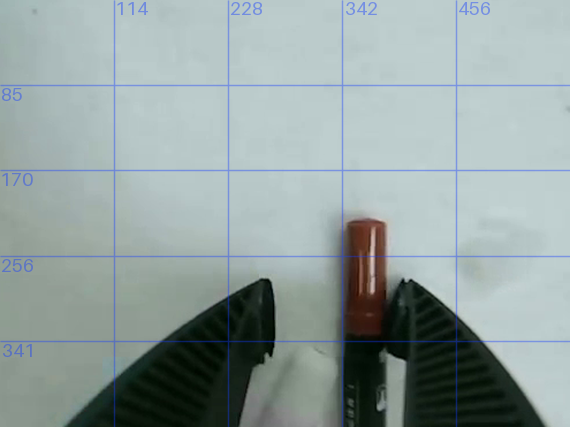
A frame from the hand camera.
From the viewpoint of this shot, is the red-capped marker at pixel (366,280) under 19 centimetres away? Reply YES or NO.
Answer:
YES
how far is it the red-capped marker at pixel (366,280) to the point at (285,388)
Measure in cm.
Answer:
approx 3.5 centimetres
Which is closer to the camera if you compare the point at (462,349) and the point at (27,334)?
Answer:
the point at (462,349)
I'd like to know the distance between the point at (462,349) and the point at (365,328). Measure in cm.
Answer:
My estimate is 2.8 centimetres.
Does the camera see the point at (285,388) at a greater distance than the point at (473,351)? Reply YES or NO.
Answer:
YES
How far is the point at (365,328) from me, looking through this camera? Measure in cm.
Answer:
I'd say 12.3 centimetres.
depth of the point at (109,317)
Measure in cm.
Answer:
Approximately 13.1 centimetres.
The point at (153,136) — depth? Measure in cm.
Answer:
That's 12.4 centimetres.
